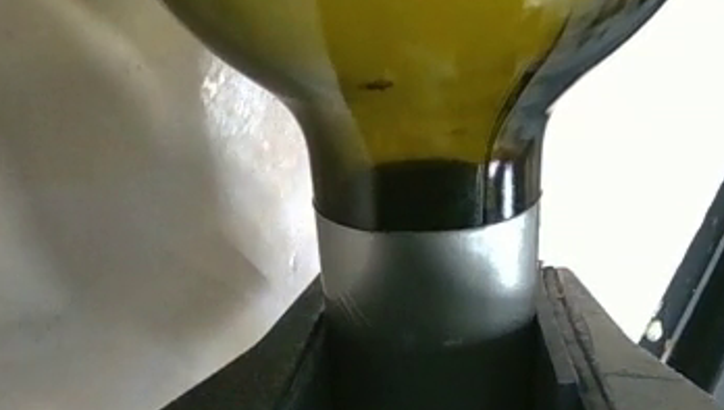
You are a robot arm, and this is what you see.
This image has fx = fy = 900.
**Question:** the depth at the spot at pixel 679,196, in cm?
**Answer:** Around 23.3 centimeters

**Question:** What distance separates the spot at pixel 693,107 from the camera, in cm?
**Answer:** Around 23.2 centimeters

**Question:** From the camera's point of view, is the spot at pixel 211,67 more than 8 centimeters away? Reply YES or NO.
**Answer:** YES

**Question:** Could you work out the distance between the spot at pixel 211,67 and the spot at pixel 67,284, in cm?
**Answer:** Around 3.9 centimeters

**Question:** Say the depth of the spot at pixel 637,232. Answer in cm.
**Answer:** Around 22.5 centimeters

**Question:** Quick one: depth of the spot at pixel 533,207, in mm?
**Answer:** Around 107 millimeters

